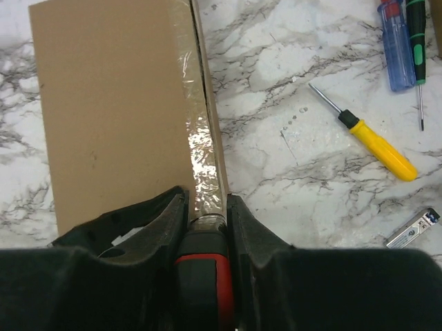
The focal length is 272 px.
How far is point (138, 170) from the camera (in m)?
0.27
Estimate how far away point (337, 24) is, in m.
0.31
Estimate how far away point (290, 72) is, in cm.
31.3
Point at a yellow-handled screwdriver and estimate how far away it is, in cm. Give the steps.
Position in the image: (376, 145)
Edges: (309, 85), (414, 178)
Span in pixels = √((414 − 309)² + (178 − 85)²) = 140 px
Actual span ≈ 14.6 cm
Distance from the camera = focal length × actual span / span in pixels = 272 × 14.6 / 140 = 28.4 cm
